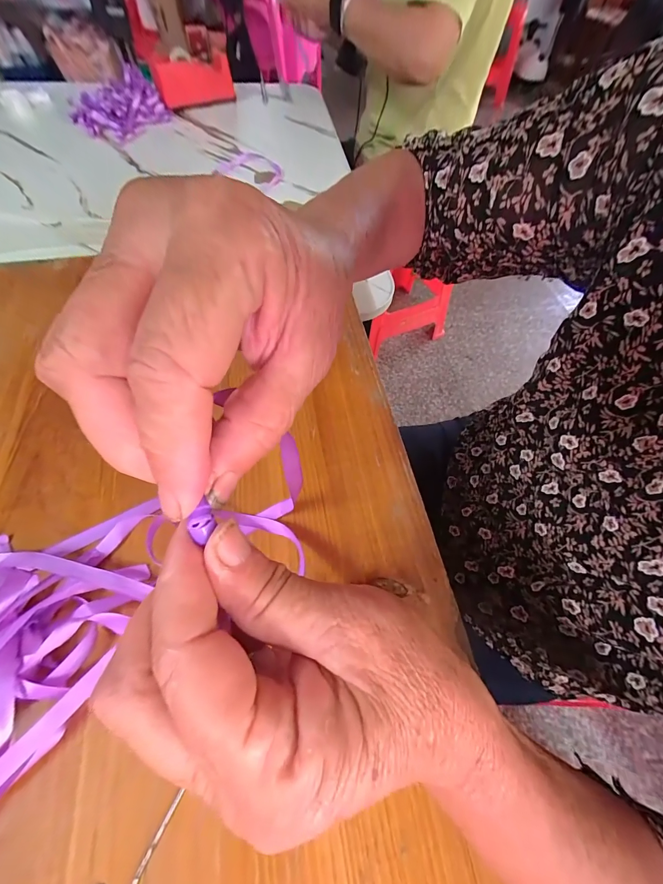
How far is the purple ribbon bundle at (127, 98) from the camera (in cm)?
66.1
